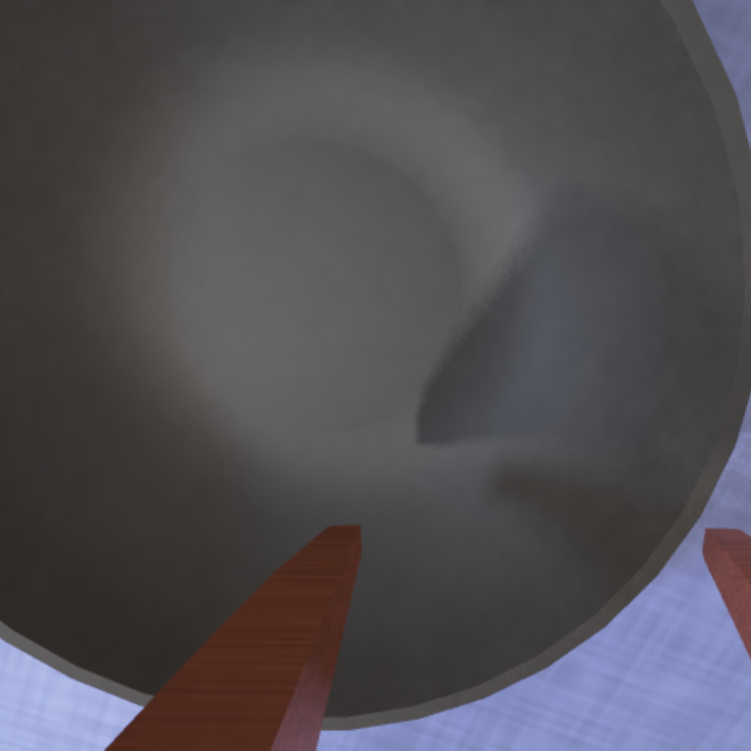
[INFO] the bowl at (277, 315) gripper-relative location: 0.05 m left / 0.03 m up / 0.03 m forward
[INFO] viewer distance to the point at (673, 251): 0.10 m
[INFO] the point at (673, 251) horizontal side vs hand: right
